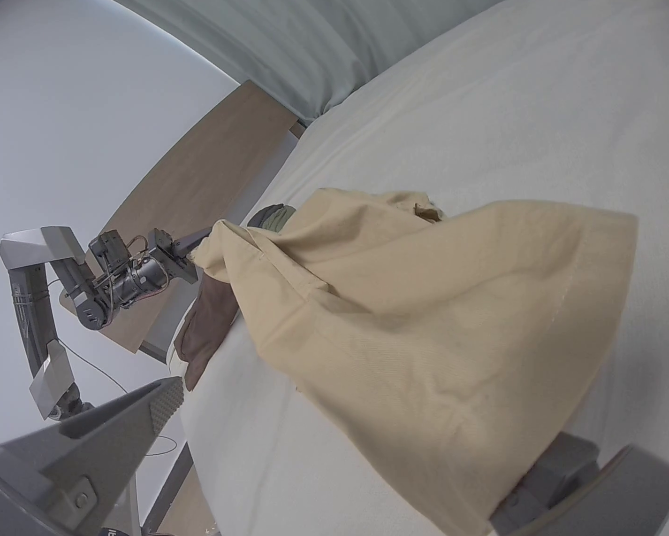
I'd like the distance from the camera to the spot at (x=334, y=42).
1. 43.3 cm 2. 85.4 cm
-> 2
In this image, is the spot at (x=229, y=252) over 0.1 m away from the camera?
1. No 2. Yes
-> 2
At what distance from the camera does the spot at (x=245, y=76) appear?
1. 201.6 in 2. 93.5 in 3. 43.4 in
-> 3
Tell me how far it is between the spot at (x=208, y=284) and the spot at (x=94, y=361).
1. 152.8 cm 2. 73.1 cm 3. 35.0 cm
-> 2
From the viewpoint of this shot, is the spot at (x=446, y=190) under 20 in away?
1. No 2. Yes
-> 2
